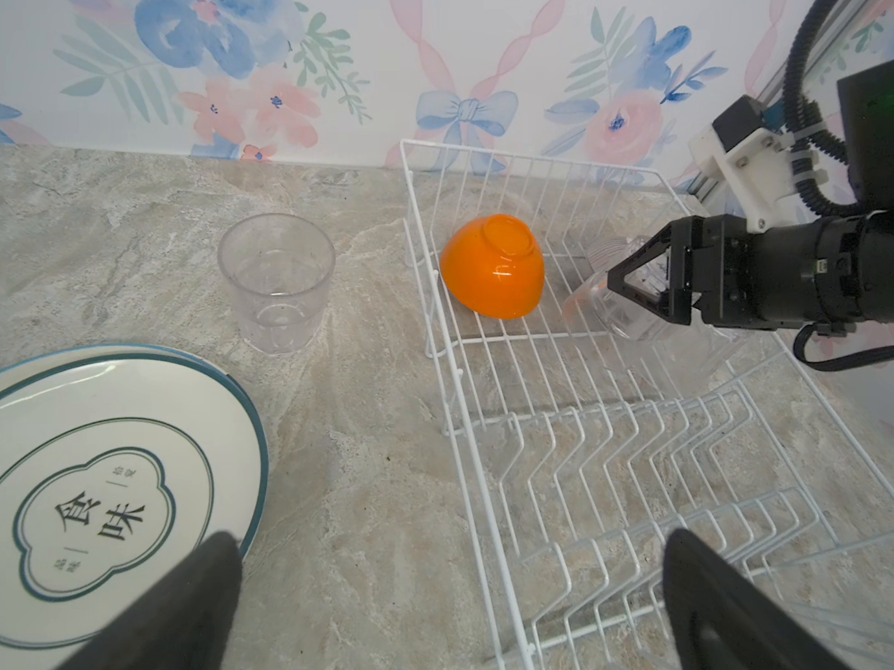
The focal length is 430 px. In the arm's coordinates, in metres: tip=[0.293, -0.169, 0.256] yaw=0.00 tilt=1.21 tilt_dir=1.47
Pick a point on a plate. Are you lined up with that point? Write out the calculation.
Plate: pixel (41, 477)
Where the gripper would land if lowered vertically: (341, 665)
Gap right in the picture ≈ -0.189 m
Gap up in the picture ≈ 0.077 m
Picture right, in the arm's axes = (cos(yaw), sin(yaw)) = (cos(0.00), sin(0.00)) = (1.000, 0.000)
Picture up, in the arm's axes = (-sin(yaw), cos(yaw)) = (0.000, 1.000)
Move = gap right × picture right + gap up × picture up = -0.189 × (1.000, 0.000) + 0.077 × (0.000, 1.000) = (-0.189, 0.077) m
Target = tip + move = (0.293, -0.169) + (-0.189, 0.077) = (0.104, -0.092) m
Distance to move = √((-0.189)² + 0.077²) = 0.204 m
Lined up (within 0.02 m)? 0.204 ≥ 0.02, so no
